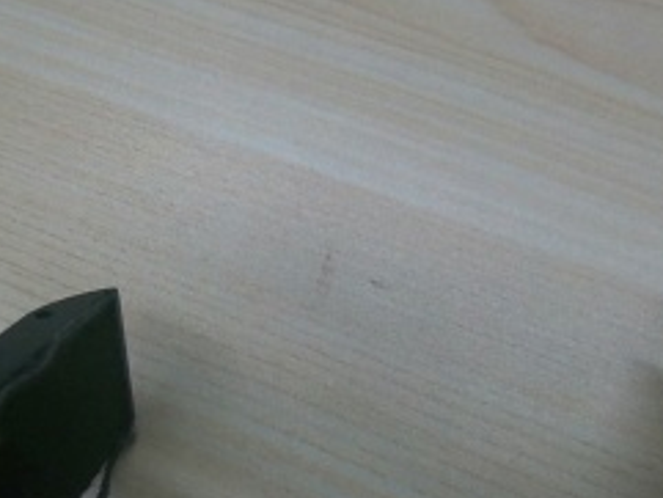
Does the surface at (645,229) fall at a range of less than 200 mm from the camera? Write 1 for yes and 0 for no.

1

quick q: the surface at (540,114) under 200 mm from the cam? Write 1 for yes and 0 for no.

1

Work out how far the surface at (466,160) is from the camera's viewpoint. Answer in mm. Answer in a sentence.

The scene depth at the surface at (466,160) is 124 mm.

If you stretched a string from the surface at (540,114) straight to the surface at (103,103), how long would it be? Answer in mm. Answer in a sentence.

A string stretched from the surface at (540,114) to the surface at (103,103) would measure 96 mm.

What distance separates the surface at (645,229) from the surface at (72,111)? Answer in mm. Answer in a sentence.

The distance separating the surface at (645,229) and the surface at (72,111) is roughly 123 mm.

